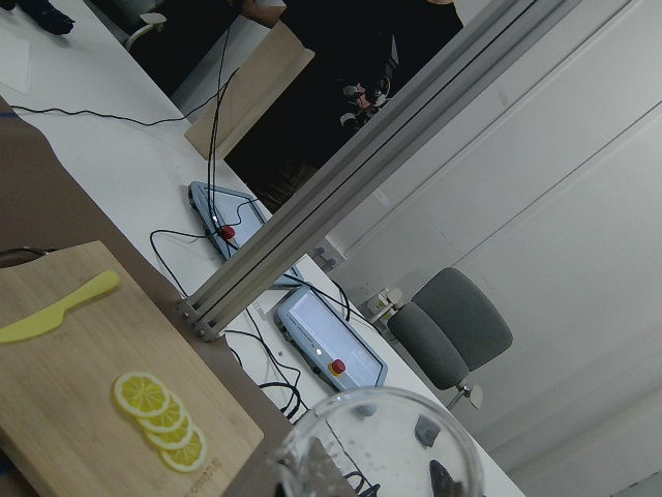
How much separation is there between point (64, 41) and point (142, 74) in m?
0.233

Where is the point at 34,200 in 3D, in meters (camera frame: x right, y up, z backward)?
(-0.377, 0.059, -0.605)

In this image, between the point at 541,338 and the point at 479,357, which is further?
the point at 541,338

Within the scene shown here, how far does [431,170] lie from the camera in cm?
241.7

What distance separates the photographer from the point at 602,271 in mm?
2318

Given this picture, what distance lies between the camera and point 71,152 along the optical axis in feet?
2.930

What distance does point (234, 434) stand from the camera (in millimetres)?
567

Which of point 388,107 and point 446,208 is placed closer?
point 388,107

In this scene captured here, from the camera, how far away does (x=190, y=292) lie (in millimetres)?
877

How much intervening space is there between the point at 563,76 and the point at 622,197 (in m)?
0.622

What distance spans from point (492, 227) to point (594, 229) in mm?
461

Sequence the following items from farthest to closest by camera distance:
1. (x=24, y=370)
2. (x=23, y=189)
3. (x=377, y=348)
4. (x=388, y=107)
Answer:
1. (x=377, y=348)
2. (x=23, y=189)
3. (x=388, y=107)
4. (x=24, y=370)

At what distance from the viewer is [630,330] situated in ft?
7.676

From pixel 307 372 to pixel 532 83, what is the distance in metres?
1.858

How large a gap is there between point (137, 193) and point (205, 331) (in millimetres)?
443

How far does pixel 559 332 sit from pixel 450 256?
67.1cm

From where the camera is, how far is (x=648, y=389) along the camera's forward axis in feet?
6.927

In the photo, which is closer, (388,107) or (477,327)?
(388,107)

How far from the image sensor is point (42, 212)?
1.970 ft

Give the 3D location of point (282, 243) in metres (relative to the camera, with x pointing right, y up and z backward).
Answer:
(-0.061, 0.004, -0.589)

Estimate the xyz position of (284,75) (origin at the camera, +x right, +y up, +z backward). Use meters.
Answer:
(-0.119, 0.433, -1.207)

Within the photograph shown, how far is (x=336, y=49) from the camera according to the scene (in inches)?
44.87

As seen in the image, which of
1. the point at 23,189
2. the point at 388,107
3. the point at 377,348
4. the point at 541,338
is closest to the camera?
the point at 388,107
